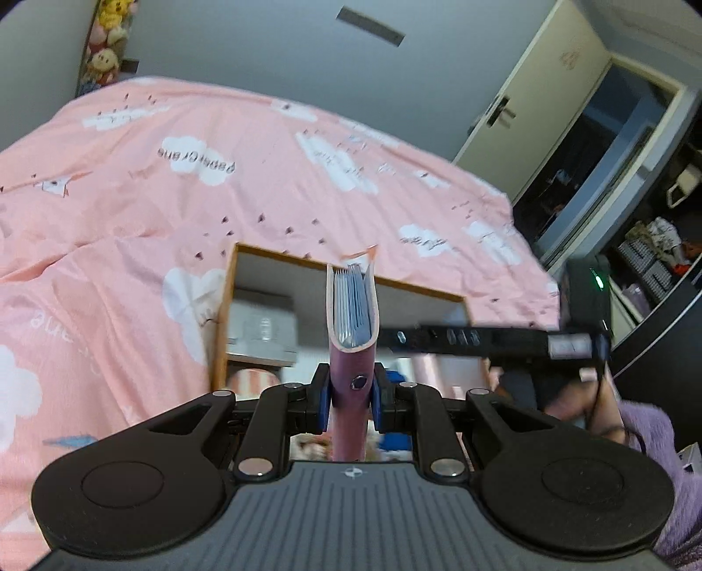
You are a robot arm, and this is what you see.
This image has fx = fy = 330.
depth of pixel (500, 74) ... 66.1 inches
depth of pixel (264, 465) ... 2.4 inches
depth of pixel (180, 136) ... 21.3 inches
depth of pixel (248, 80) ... 61.1 inches
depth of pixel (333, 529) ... 1.8 inches
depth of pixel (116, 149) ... 17.8 inches
